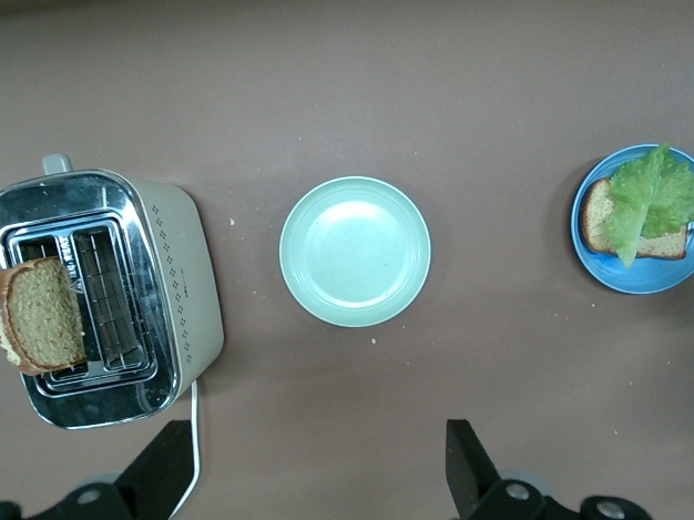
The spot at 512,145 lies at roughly 576 mm from the camera.
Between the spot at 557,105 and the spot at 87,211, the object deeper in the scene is the spot at 557,105.
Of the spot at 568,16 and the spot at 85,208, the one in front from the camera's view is the spot at 85,208.
